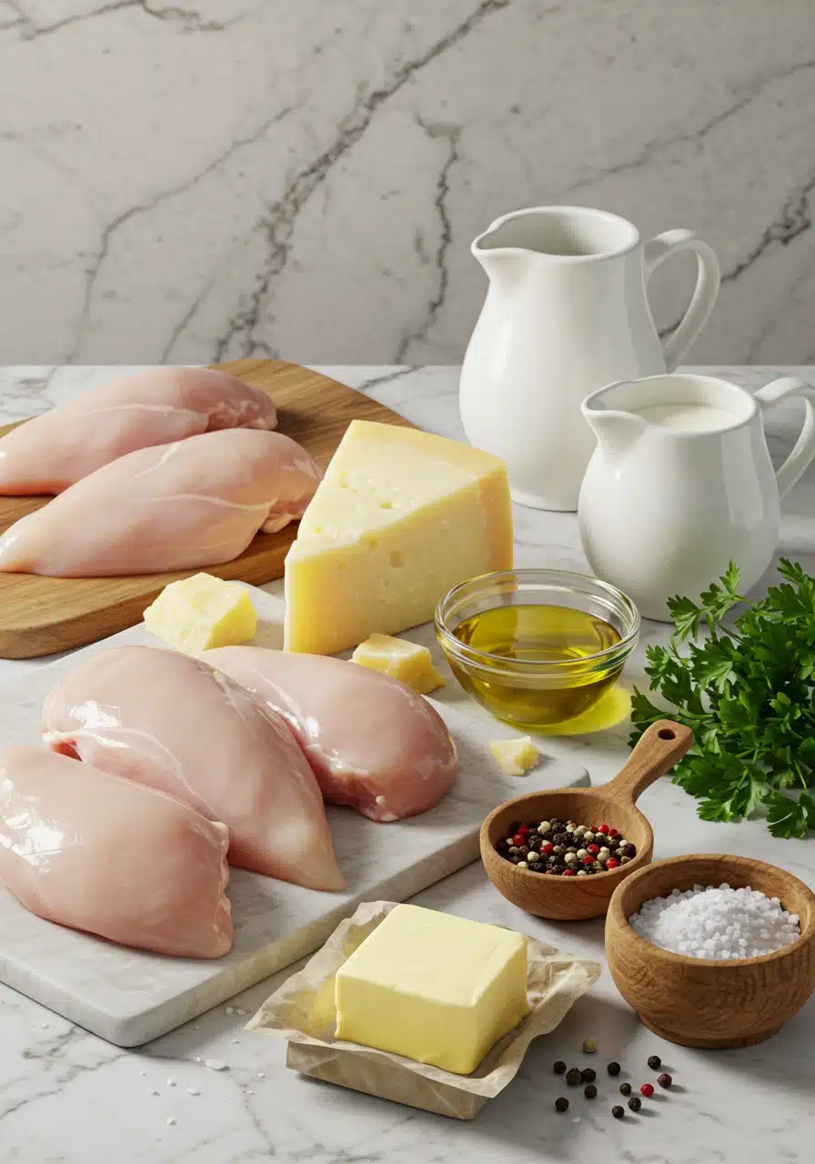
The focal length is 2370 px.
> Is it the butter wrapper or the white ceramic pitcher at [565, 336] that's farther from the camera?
white ceramic pitcher
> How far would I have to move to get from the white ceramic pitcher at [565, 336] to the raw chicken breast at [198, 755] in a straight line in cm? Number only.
41.4
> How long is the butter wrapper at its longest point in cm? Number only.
14.6
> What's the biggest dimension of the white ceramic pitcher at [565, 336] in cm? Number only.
18.1
